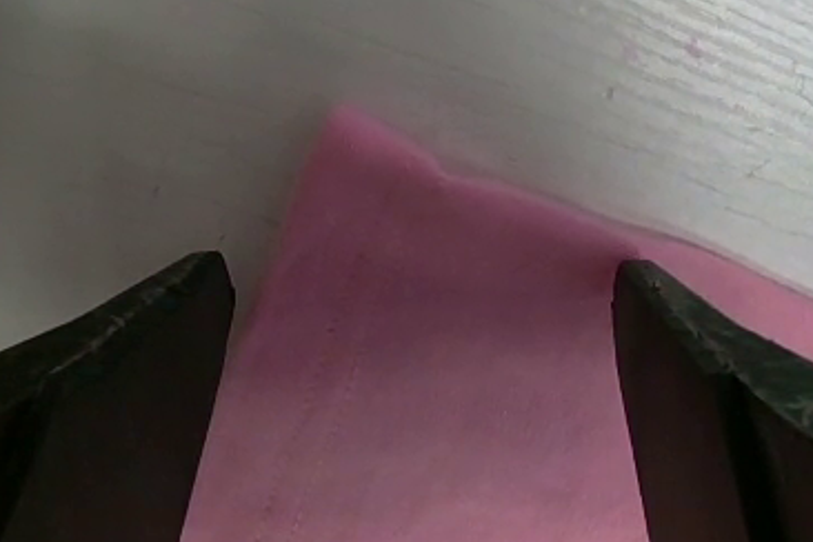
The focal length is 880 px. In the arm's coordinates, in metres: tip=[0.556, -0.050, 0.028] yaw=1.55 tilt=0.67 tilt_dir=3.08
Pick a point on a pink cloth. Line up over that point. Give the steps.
Pink cloth: at (416, 532)
Spot straight below the gripper: (416, 263)
Error right in the picture ≈ -0.001 m
Error up in the picture ≈ -0.057 m
Picture right, in the arm's axes = (cos(yaw), sin(yaw)) = (cos(1.55), sin(1.55)) = (0.021, 1.000)
Picture up, in the arm's axes = (-sin(yaw), cos(yaw)) = (-1.000, 0.021)
Move = error right × picture right + error up × picture up = -0.001 × (0.021, 1.000) + (-0.057) × (-1.000, 0.021) = (0.057, -0.002) m
Goal = tip + move = (0.556, -0.050) + (0.057, -0.002) = (0.613, -0.052) m
Length of the move = √(0.057² + (-0.002)²) = 0.057 m
Lined up already (within 0.02 m)? 0.057 ≥ 0.02, so no
